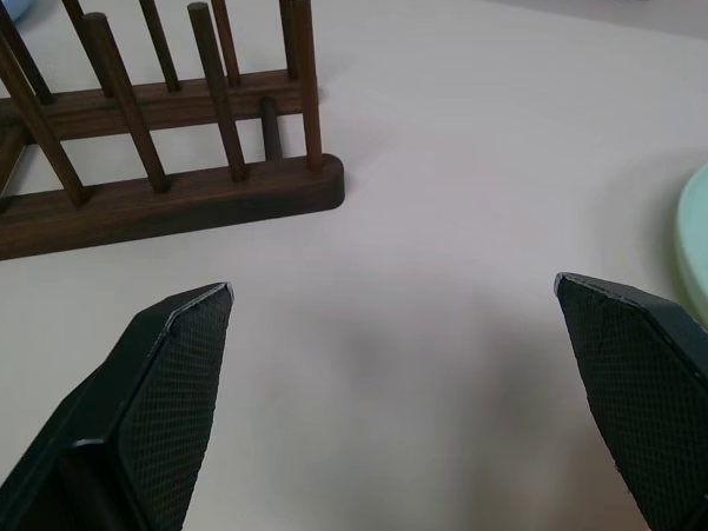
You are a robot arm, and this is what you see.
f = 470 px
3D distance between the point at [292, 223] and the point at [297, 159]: 33 millimeters.
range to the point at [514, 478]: 149 millimeters.
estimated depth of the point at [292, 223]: 231 millimeters.
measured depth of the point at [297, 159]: 235 millimeters.
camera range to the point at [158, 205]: 219 millimeters.
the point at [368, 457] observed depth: 155 millimeters.
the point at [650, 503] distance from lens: 71 millimeters.
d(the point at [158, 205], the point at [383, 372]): 132 millimeters.
